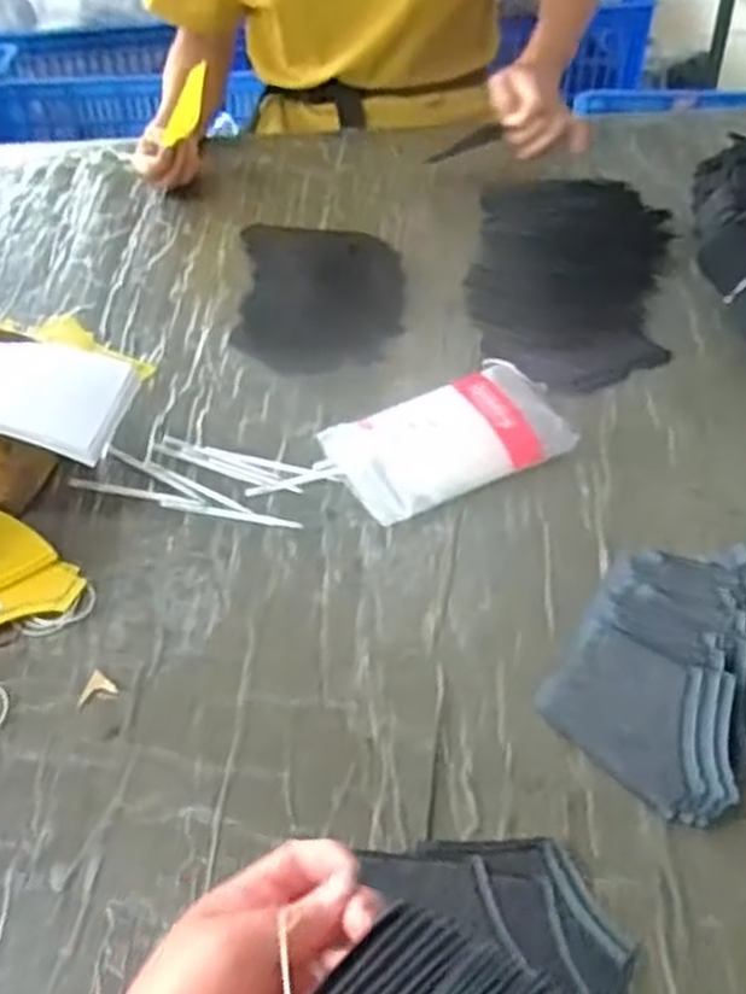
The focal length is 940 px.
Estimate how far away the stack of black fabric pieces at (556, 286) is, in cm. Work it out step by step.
Edge pixels: (568, 178), (568, 392)
Physical size: about 19.7 cm
Size in pixels = 392 - 178 = 214 px
Depth = focal length * physical size / size in pixels = 940 * 19.7 / 214 = 86.5 cm
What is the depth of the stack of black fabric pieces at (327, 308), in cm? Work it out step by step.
Edge pixels: (240, 306), (404, 306)
Physical size: about 15.9 cm
Size in pixels = 404 - 240 = 164 px
Depth = focal length * physical size / size in pixels = 940 * 15.9 / 164 = 91.1 cm
